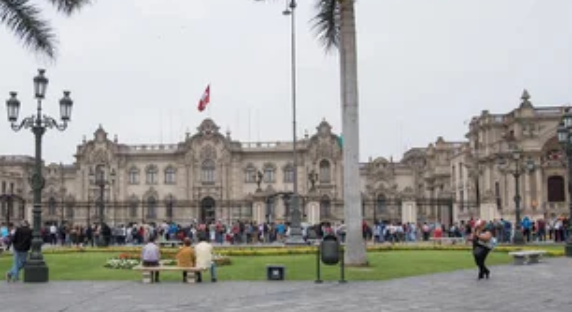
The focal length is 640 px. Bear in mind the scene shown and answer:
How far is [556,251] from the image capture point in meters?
26.8

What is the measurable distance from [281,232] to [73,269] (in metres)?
24.0

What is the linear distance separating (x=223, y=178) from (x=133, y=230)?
29905mm

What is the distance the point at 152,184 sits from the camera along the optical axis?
64401 millimetres

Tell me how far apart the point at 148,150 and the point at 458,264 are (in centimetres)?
4947

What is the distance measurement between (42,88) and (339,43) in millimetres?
8296

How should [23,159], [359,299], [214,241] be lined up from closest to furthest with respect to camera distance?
[359,299]
[214,241]
[23,159]

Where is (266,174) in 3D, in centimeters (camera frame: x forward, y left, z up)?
(6555, 214, -190)

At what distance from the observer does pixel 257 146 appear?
6681 cm

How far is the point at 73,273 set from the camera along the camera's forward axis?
16302 mm

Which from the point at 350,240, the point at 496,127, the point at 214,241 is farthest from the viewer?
the point at 496,127

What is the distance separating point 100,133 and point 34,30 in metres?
45.5

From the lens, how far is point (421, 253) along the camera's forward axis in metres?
25.2

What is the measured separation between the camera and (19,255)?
49.3 feet

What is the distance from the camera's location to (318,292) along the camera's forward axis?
12146mm

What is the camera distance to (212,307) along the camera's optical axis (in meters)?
10.3

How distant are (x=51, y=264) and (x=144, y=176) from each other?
45.4 meters

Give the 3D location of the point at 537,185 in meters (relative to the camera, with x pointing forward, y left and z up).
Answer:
(57.43, -21.03, -2.47)

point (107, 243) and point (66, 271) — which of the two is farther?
point (107, 243)

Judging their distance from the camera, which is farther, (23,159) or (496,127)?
(23,159)

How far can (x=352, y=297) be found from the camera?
11444 mm

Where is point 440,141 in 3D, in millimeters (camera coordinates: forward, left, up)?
(79759, -18261, 1873)

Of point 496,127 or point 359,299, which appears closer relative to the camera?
point 359,299
